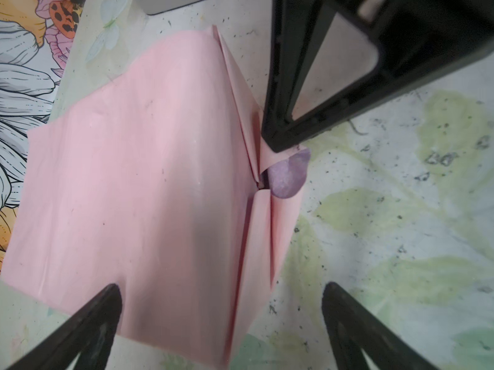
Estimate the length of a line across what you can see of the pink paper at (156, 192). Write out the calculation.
True size: about 13.2 cm
Edges: (122, 294), (212, 29)
Apparent size = sqrt((212 - 122)^2 + (294 - 29)^2) = 280 px
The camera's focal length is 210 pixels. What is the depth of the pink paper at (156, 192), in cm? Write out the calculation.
Depth = focal length * true size / apparent size = 210 * 13.2 / 280 = 9.9 cm
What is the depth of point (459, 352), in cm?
9.7
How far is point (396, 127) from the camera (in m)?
0.123
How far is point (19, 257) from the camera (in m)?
0.171
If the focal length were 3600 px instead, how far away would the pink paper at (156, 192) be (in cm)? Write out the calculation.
Depth = focal length * true size / apparent size = 3600 * 13.2 / 280 = 169.7 cm
